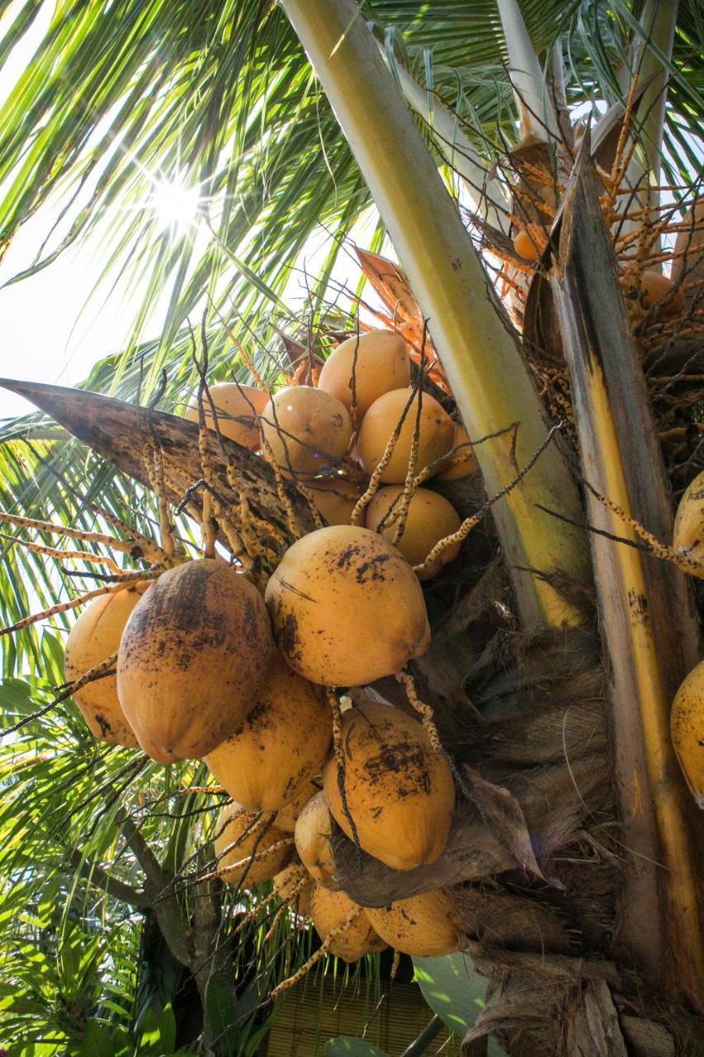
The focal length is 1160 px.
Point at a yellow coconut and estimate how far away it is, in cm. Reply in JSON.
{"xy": [194, 659], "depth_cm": 129.7}
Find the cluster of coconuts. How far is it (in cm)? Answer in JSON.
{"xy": [298, 653], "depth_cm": 138.4}
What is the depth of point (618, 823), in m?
1.514
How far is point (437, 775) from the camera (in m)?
1.431
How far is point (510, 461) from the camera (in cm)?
167.8
